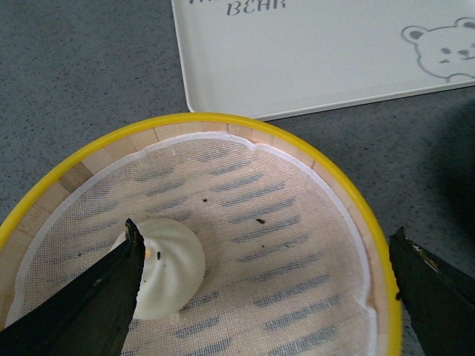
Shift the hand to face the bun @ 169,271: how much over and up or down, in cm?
4.4 cm to the left, then 4.9 cm down.
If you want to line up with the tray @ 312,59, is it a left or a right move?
Right.
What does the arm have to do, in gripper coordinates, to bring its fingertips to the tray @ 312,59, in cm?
7.4 cm to the right, then 2.4 cm up, then 27.1 cm forward.
